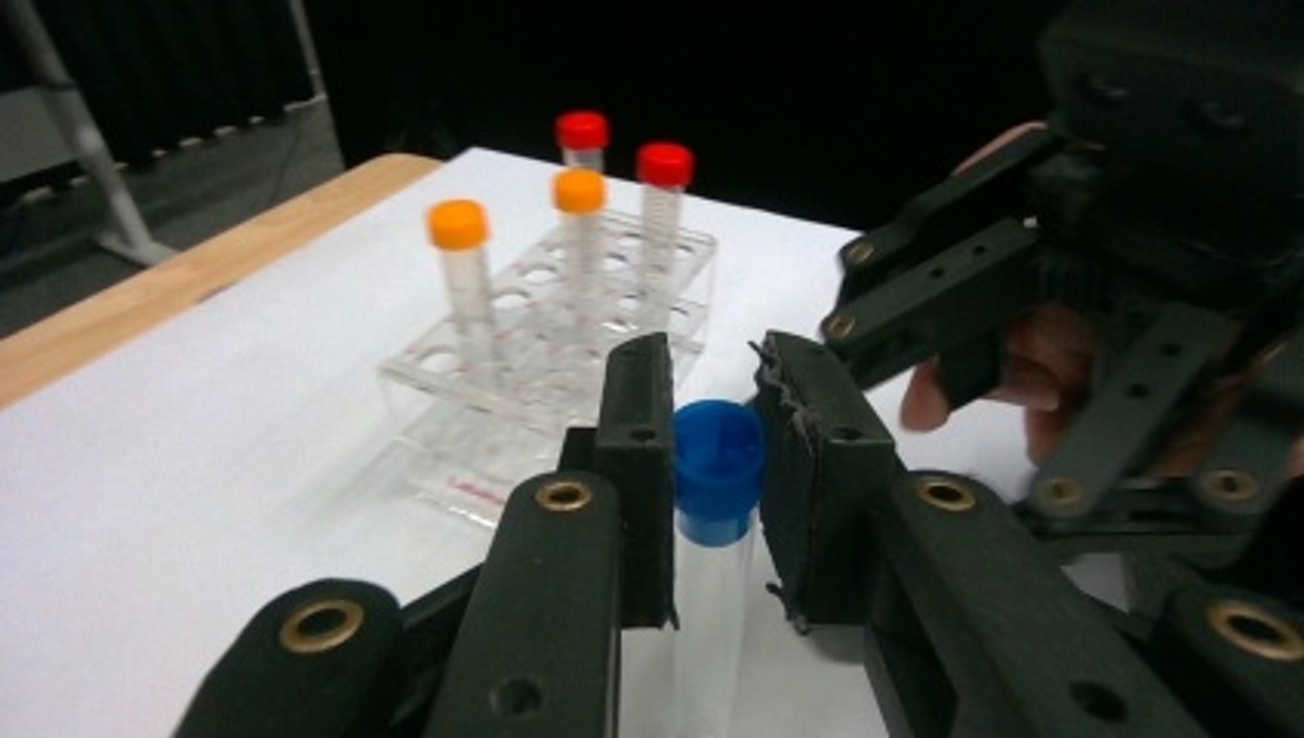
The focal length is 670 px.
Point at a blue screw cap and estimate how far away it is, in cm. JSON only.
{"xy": [715, 468], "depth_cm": 8.7}
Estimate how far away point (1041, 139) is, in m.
0.159
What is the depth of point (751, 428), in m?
0.090
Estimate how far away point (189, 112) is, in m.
2.018
